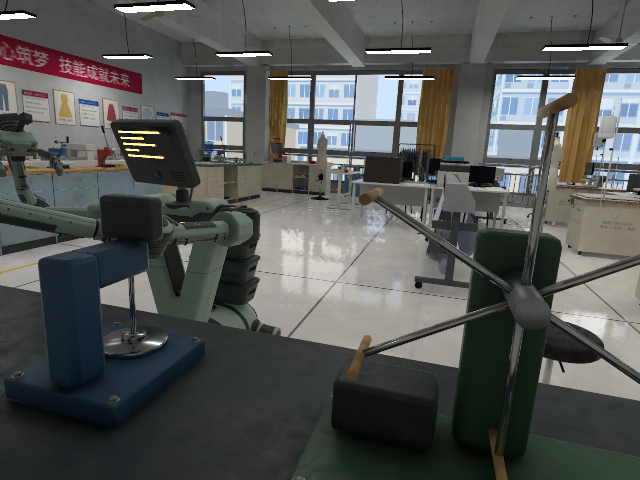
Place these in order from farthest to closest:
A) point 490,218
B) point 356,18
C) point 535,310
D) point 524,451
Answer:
point 356,18 > point 490,218 > point 524,451 > point 535,310

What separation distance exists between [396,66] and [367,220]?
19.576 ft

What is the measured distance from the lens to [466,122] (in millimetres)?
10848

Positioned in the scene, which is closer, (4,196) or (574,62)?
(4,196)

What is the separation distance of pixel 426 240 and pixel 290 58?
834.3cm

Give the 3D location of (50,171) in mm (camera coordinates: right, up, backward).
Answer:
(-3026, 769, -4565)

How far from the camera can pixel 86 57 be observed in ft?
31.278

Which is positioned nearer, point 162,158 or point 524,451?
point 524,451

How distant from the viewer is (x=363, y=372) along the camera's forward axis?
49.9 centimetres

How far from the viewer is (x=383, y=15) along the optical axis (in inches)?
371.55

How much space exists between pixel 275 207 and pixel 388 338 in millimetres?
6334

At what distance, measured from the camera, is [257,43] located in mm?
11771

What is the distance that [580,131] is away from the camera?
397.59 inches

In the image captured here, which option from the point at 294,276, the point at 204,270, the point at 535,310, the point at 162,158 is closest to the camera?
the point at 535,310

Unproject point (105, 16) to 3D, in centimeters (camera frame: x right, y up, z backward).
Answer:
(-523.7, 545.7, -992.5)

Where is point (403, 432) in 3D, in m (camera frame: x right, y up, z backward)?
(0.095, -0.219, -0.462)

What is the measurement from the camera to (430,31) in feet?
34.313

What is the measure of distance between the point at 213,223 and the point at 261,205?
801.5 centimetres

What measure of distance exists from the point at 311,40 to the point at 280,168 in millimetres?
3753

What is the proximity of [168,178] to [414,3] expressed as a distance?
921.2 cm

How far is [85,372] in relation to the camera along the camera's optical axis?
523 millimetres

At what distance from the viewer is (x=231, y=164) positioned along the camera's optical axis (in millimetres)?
8743

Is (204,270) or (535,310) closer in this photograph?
(535,310)
